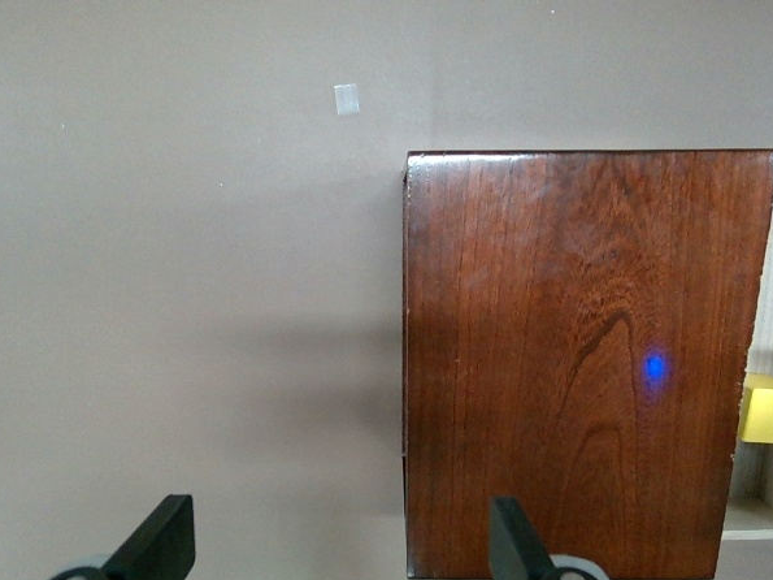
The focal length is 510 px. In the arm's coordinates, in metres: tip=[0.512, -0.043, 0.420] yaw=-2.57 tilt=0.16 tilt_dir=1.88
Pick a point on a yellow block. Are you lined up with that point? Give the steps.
Yellow block: pixel (764, 393)
Spot straight below the gripper: (379, 284)
Error right in the image ≈ 0.332 m
Error up in the image ≈ -0.071 m
Image right, in the arm's axes = (cos(yaw), sin(yaw)) = (cos(-2.57), sin(-2.57)) = (-0.841, -0.541)
Image up, in the arm's axes = (-sin(yaw), cos(yaw)) = (0.541, -0.841)
Move = error right × image right + error up × image up = 0.332 × (-0.841, -0.541) + (-0.071) × (0.541, -0.841) = (-0.318, -0.120) m
Target = tip + move = (0.512, -0.043) + (-0.318, -0.120) = (0.194, -0.163) m
Length of the move = √((-0.318)² + (-0.120)²) = 0.340 m
Lined up (within 0.02 m)? 0.340 ≥ 0.02, so no
